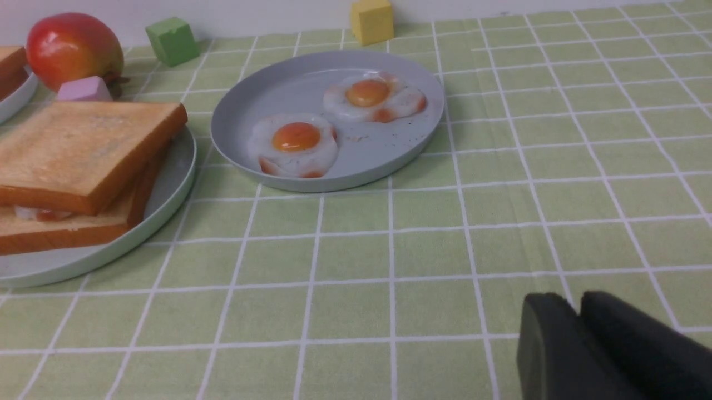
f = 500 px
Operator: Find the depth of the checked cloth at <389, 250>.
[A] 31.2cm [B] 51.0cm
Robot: A
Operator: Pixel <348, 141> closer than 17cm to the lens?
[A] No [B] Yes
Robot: A
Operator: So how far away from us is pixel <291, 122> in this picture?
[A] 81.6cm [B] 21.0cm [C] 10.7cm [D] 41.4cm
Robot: D
